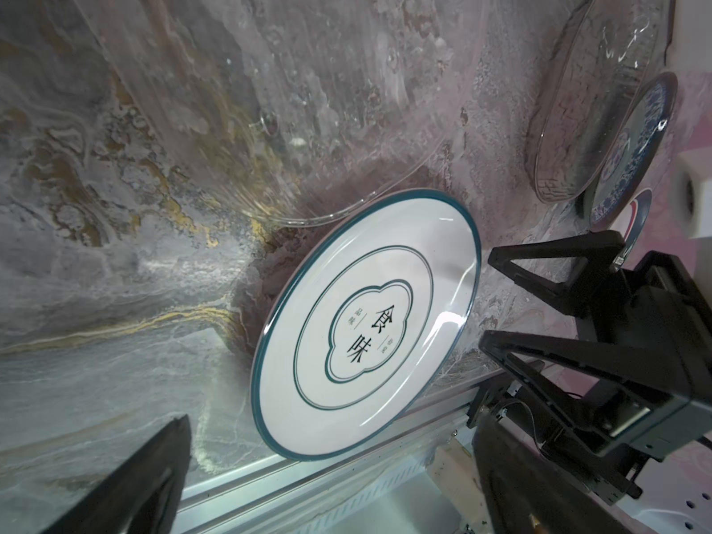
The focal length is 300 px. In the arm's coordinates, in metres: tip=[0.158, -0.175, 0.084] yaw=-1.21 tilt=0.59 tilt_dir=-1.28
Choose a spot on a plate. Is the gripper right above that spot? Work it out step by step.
Plate: at (363, 327)
Going straight down, the gripper lands at: (266, 331)
Offset right in the picture: about 0.066 m
Offset up in the picture: about -0.037 m
Picture right, in the arm's axes = (cos(yaw), sin(yaw)) = (cos(-1.21), sin(-1.21)) = (0.353, -0.936)
Picture up, in the arm's axes = (-sin(yaw), cos(yaw)) = (0.936, 0.353)
Move = offset right * picture right + offset up * picture up = 0.066 * (0.353, -0.936) + (-0.037) * (0.936, 0.353) = (-0.011, -0.075) m
New position = tip + move = (0.158, -0.175) + (-0.011, -0.075) = (0.147, -0.250) m
Distance to move = sqrt((-0.011)^2 + (-0.075)^2) = 0.076 m
Lined up (within 0.02 m)? 0.076 >= 0.02, so no
